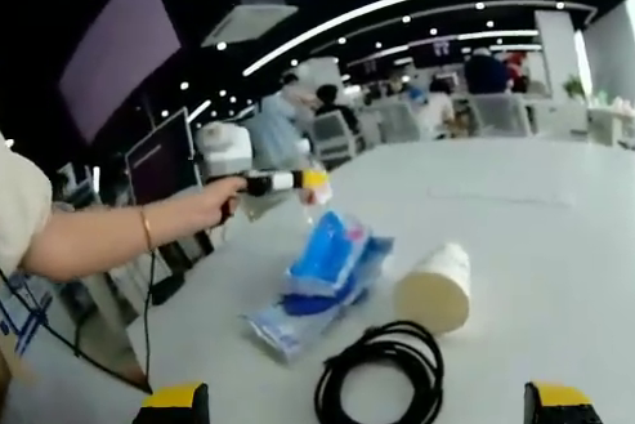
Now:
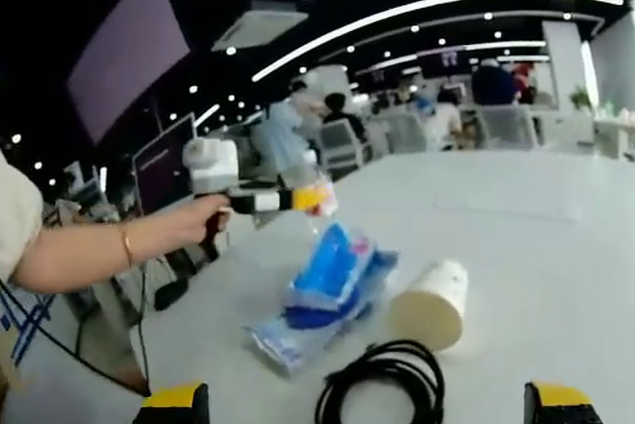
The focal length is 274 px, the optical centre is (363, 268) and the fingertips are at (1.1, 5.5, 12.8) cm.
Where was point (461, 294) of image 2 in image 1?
[465, 277]
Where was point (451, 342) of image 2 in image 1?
[457, 324]
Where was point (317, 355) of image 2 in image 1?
[315, 340]
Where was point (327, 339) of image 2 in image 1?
[325, 325]
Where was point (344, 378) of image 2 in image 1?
[342, 362]
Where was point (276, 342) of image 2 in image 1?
[274, 329]
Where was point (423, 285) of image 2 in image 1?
[428, 267]
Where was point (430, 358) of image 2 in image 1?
[430, 340]
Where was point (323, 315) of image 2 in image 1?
[320, 301]
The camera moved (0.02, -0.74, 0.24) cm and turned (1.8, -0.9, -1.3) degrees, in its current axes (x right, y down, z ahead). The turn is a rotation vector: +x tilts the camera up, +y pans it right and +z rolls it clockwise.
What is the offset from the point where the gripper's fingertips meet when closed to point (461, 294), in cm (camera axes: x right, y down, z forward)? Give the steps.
In image 1: (465, 277)
Lens distortion: small
Without the rotation = (465, 277) rotated by (-1.8, 0.9, 1.3) degrees = (470, 288)
Shift in x = 470 - 461 = 9 px, too small to triangulate
Depth by eye ≈ 23.7 cm
Right of the camera ≈ 8.9 cm
Down from the camera ≈ 2.4 cm
From the fingertips = (right, down, depth) - fingertips = (8.9, 2.4, 23.7) - (1.1, 5.5, 12.8) = (7.8, -3.1, 10.9) cm
Would closing now pinch that exact spot? no
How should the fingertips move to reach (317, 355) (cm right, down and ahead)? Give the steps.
In image 1: (315, 340)
Lens distortion: small
Without the rotation = (315, 340) rotated by (-1.8, 0.9, 1.3) degrees = (317, 348)
Shift in y = 348 - 355 = -7 px, too small to triangulate
Depth by eye ≈ 28.1 cm
Right of the camera ≈ -4.9 cm
Down from the camera ≈ 9.3 cm
From the fingertips = (right, down, depth) - fingertips = (-4.9, 9.3, 28.1) - (1.1, 5.5, 12.8) = (-6.0, 3.8, 15.3) cm
Would closing now pinch that exact spot? no
